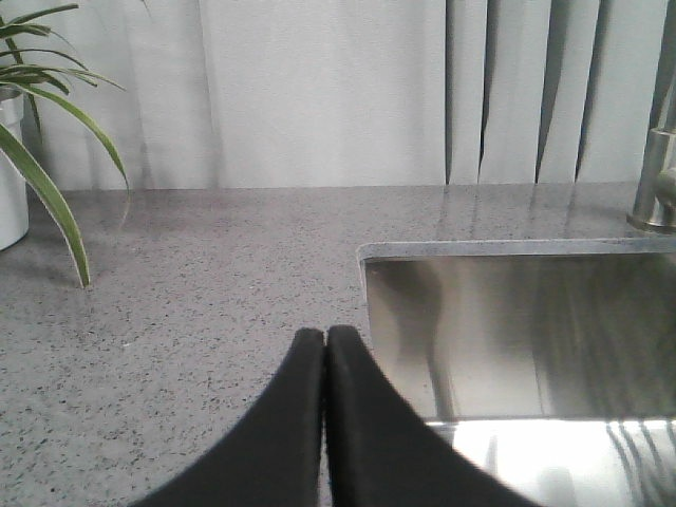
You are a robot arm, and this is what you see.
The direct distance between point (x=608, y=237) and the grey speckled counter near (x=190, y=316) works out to 39 cm.
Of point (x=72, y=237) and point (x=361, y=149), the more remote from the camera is point (x=361, y=149).
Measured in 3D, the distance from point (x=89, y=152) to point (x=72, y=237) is 28 cm.
